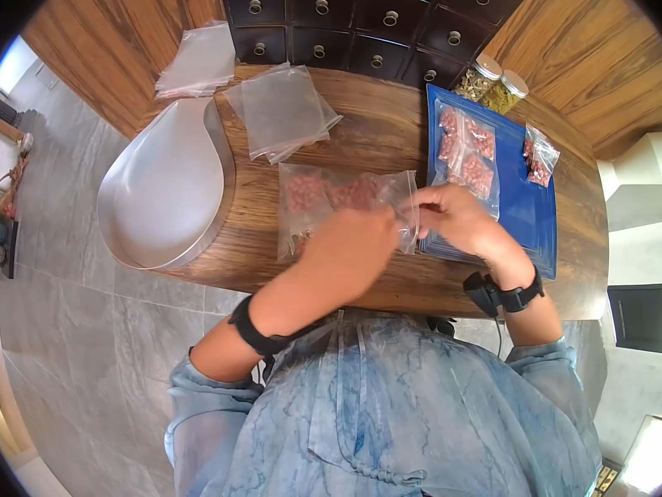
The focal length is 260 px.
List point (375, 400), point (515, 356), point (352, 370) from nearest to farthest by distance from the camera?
point (375, 400) < point (352, 370) < point (515, 356)

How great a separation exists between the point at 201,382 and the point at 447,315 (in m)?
0.36

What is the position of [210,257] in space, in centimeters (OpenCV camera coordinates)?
(-17.2, 1.1, 33.5)

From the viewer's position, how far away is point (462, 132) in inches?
13.61

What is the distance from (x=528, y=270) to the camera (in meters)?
0.22

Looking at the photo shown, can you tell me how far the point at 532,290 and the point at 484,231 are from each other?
0.330 ft

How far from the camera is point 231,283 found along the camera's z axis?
330mm

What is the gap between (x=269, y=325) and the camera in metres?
0.22

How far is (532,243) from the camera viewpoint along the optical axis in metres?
0.37

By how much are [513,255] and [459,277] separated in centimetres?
13.8

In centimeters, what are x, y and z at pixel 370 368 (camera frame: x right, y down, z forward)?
(3.7, 11.6, 22.5)

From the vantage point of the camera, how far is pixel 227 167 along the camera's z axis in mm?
345

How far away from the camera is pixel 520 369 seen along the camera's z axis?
0.24 metres

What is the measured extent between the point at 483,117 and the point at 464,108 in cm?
4.8

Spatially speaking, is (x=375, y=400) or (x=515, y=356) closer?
(x=375, y=400)

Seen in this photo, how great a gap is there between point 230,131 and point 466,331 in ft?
4.23

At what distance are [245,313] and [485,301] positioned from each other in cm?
29.0

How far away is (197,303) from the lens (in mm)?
1032

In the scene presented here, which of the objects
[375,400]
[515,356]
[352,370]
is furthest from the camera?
[515,356]

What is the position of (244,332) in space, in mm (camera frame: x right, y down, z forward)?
(-82, 79, 223)

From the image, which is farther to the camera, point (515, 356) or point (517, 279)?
point (515, 356)

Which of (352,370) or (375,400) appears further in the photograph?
(352,370)

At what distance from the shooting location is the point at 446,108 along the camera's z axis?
14.04 inches
